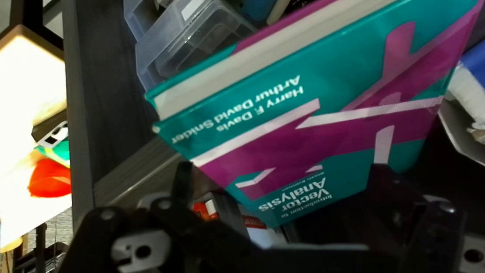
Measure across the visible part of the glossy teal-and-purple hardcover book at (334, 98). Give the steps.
Actual span ≈ 15.4 cm
Opposite edges: (201, 169), (473, 25)
Apparent span = √((473 - 201)² + (169 - 25)²) = 308 px
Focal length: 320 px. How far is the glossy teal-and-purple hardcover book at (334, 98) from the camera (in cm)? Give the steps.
Depth = focal length · actual span / apparent span = 320 · 15.4 / 308 = 16.0 cm
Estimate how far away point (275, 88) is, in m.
0.146
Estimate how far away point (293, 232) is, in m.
0.341
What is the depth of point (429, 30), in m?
0.146
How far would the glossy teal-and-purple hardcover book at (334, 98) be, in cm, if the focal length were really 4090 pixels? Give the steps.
Depth = focal length · actual span / apparent span = 4090 · 15.4 / 308 = 204.5 cm
